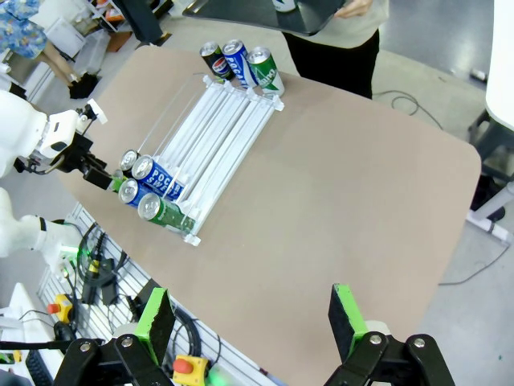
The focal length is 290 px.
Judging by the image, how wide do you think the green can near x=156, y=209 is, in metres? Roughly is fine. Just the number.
0.05
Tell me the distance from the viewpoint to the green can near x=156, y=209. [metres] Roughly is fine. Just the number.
0.51
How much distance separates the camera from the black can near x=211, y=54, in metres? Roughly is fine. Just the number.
0.64
